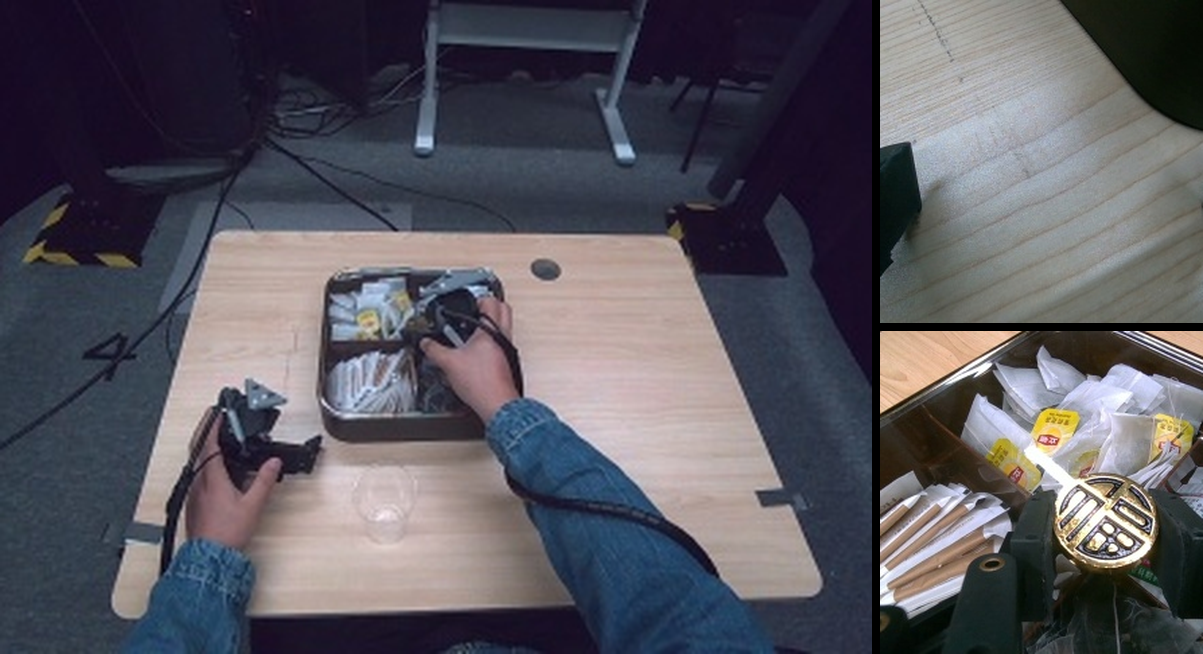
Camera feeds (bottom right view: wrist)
Query: Judging from the image, how far is the round gold knob near column 1105, row 521 from pixel column 1108, row 564?
Result: 1.3 centimetres
Query: Depth reading at pixel column 1108, row 564?
Result: 7.8 centimetres
Query: Please compare pixel column 1018, row 464 and the round gold knob near column 1105, row 521 and say which is nearer to the camera.
Result: The round gold knob near column 1105, row 521
